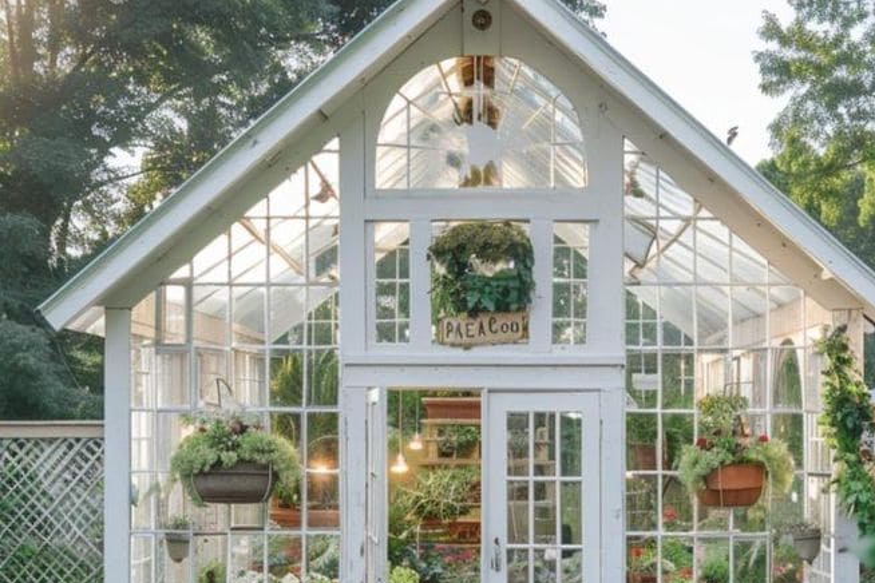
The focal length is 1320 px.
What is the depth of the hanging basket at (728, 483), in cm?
748.4
